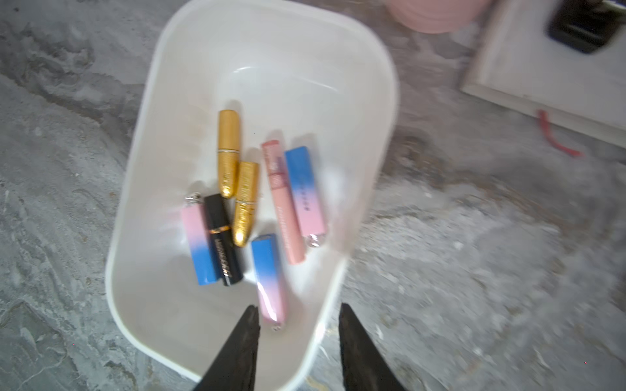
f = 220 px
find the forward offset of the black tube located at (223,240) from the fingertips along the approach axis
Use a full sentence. Depth-wise, along the approach, the black tube located at (223,240) lies in front of the fingers by 9.8 cm.
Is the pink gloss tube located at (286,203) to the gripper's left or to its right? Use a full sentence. The pink gloss tube located at (286,203) is positioned to the gripper's left.
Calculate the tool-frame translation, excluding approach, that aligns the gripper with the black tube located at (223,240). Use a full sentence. To line the gripper up with the black tube located at (223,240) in its own frame, it should move 7.2 cm to the left and 3.8 cm down.
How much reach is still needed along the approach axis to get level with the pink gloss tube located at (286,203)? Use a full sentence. Along where the gripper points, the separation between its tips and the pink gloss tube located at (286,203) is 10.1 cm.
